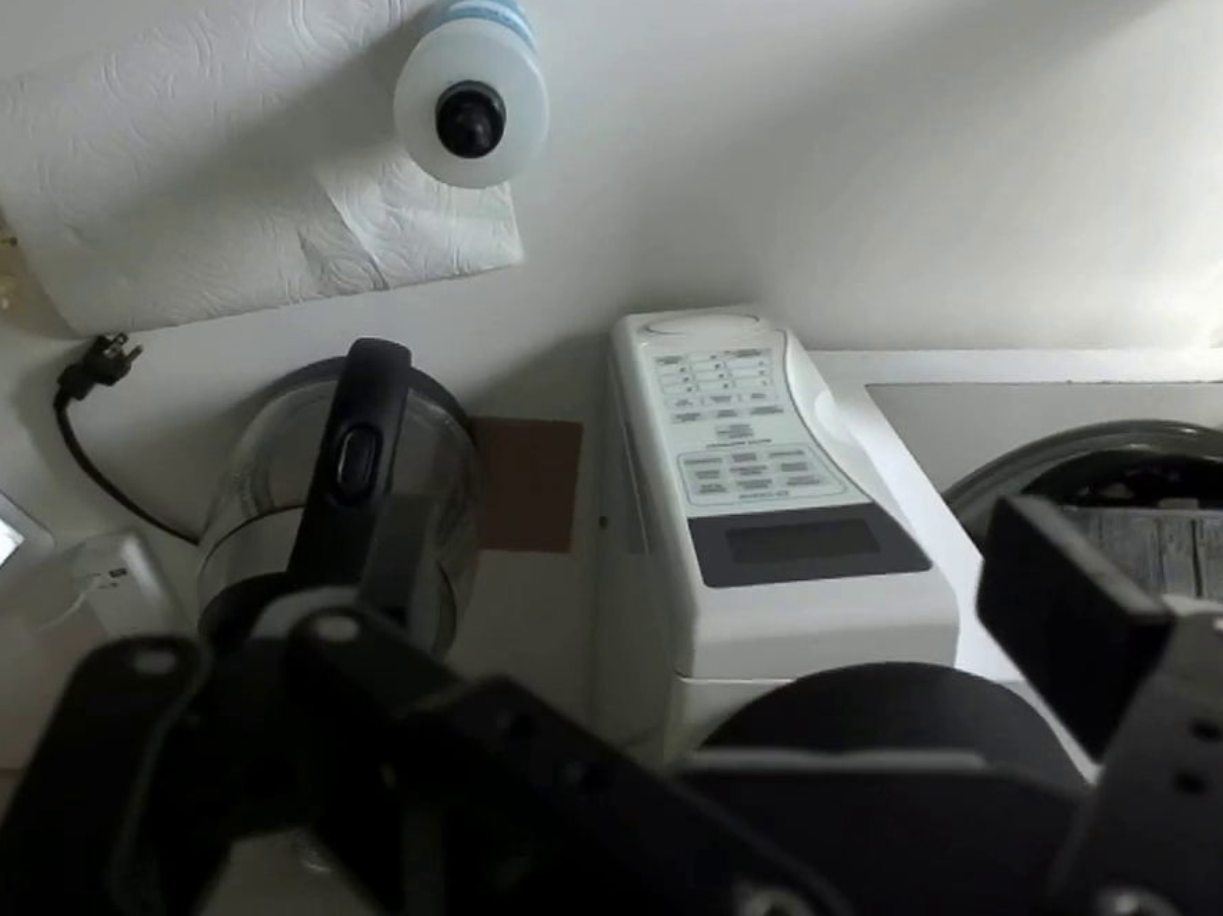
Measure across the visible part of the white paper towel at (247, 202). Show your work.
Real size ≈ 16.9 cm
Edges: (205, 12), (271, 305)
Size in pixels = sqrt((271 - 205)^2 + (305 - 12)^2) = 300 px
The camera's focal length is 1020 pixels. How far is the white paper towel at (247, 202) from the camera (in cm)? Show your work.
Distance = focal length * real size / size in pixels = 1020 * 16.9 / 300 = 57.5 cm
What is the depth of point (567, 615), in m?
0.75
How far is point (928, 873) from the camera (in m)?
0.08
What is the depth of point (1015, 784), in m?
0.09
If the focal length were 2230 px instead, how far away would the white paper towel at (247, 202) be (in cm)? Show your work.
Distance = focal length * real size / size in pixels = 2230 * 16.9 / 300 = 125.6 cm
